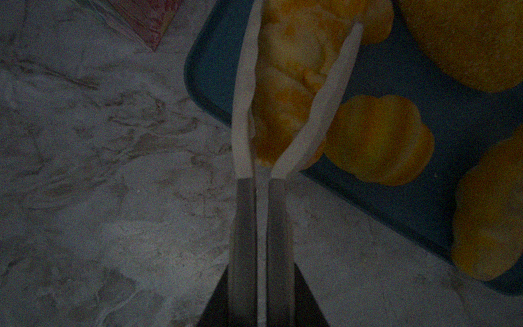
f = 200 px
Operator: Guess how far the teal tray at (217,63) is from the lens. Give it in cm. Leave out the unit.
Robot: 18.6
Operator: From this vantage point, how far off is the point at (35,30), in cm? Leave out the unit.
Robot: 18.6
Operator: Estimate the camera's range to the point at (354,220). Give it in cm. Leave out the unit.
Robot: 19.3
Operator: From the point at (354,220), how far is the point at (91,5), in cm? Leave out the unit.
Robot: 29.9
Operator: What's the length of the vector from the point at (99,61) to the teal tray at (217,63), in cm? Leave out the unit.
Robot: 11.4
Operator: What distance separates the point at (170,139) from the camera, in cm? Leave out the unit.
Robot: 18.9
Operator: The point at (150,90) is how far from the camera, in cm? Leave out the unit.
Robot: 18.9
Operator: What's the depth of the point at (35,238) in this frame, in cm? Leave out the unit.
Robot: 18.6
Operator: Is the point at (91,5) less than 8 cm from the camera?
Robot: no
